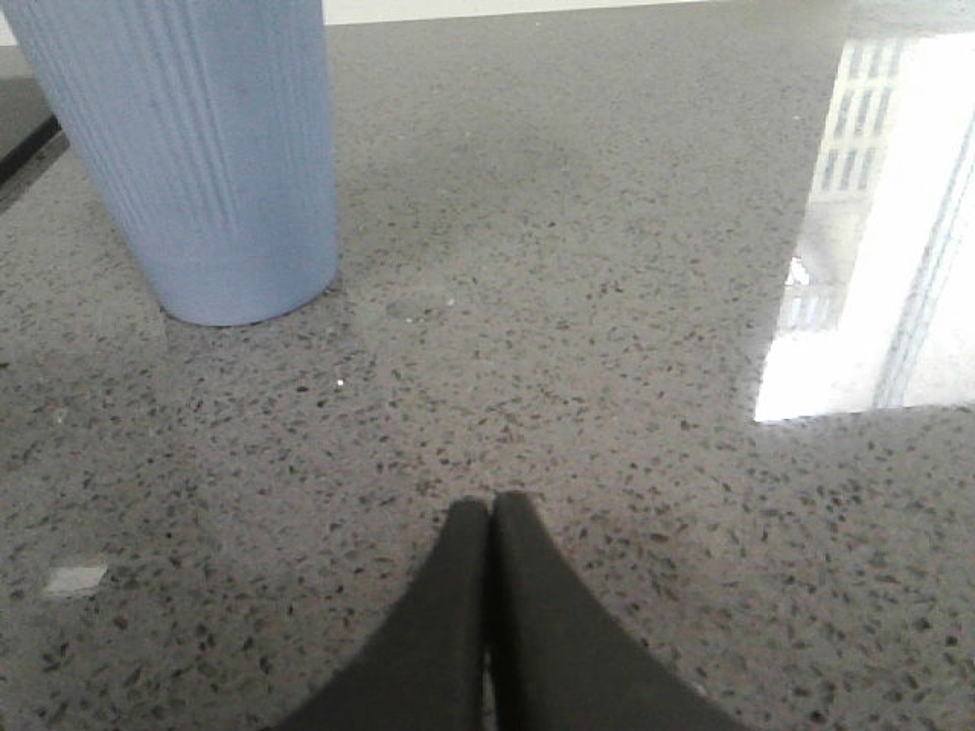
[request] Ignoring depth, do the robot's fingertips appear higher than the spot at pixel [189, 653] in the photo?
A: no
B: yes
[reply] B
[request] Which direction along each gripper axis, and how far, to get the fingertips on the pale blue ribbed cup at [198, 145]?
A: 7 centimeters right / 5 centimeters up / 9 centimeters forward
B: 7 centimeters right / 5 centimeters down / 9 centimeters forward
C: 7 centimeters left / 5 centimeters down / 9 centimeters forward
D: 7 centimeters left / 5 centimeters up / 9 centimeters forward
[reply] D
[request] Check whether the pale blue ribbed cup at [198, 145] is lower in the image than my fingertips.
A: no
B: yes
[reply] A
